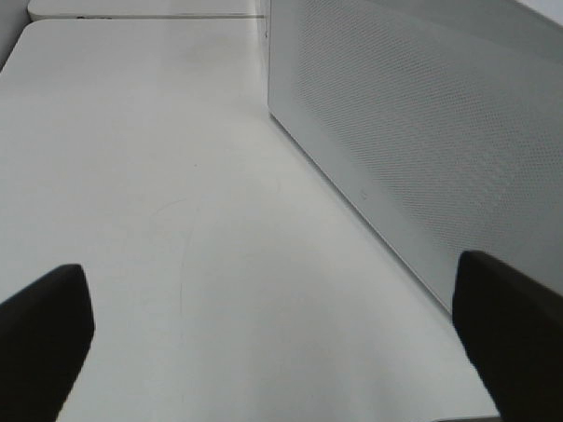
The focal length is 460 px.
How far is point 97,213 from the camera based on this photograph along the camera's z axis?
447mm

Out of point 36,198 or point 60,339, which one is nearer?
point 60,339

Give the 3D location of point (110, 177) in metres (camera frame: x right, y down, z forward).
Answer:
(-0.178, -0.035, 0.477)

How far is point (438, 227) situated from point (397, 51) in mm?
137

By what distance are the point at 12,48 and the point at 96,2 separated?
0.480ft

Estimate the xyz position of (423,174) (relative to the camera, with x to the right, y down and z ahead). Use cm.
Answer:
(10.7, -2.8, 35.0)

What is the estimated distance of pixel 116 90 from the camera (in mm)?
566

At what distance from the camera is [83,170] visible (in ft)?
1.581

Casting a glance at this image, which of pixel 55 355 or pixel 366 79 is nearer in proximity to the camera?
pixel 55 355

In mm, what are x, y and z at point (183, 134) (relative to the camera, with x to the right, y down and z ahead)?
(-112, -87, 521)

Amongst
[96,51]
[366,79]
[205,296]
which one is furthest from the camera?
[96,51]

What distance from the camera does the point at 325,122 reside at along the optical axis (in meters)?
0.442

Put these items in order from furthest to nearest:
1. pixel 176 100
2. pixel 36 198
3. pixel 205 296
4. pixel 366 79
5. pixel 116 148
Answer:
pixel 176 100
pixel 116 148
pixel 36 198
pixel 205 296
pixel 366 79

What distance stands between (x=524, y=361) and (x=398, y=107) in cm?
27.3

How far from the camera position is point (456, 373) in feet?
1.206

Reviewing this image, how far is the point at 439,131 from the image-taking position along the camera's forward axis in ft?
1.040

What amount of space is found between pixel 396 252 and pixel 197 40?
418 mm

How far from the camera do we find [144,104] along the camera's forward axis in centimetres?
55.1

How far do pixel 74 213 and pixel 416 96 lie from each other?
33.1 cm

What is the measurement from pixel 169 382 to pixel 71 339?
0.863ft

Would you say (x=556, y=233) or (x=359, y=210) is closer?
(x=556, y=233)

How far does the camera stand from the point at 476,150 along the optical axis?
29.6 cm

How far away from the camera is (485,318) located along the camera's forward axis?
0.360ft
